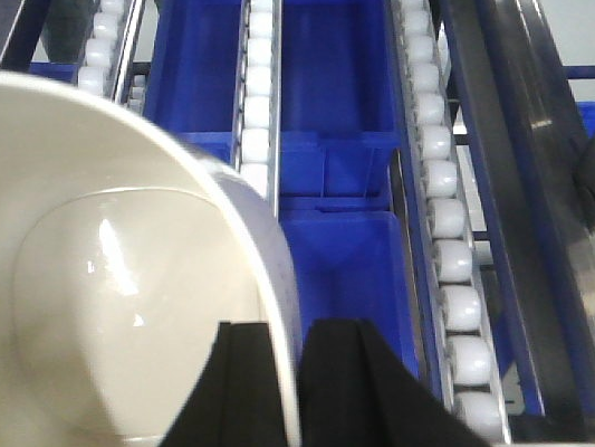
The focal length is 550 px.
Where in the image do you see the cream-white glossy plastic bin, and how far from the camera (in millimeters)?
(60, 296), 178 millimeters

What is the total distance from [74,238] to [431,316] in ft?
0.939

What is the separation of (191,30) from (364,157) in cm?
43.4

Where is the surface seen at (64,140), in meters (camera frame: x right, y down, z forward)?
(-0.059, -0.021, 0.141)

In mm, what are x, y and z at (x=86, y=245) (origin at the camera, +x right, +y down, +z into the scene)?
(-67, 7, 177)

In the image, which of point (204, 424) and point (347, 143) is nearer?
point (204, 424)

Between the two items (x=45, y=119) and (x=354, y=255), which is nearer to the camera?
(x=45, y=119)

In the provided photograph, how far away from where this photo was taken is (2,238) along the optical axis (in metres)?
0.165

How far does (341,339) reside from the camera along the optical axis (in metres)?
0.104

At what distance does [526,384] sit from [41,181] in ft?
1.120

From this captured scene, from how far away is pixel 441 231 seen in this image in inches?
16.49

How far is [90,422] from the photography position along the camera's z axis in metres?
0.177

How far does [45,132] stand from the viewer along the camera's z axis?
0.136 m

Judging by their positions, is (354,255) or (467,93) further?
(354,255)

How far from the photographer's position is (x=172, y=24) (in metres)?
0.889

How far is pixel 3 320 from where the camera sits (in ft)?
0.563

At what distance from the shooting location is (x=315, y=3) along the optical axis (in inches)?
41.15

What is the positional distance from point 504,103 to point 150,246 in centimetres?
40.0
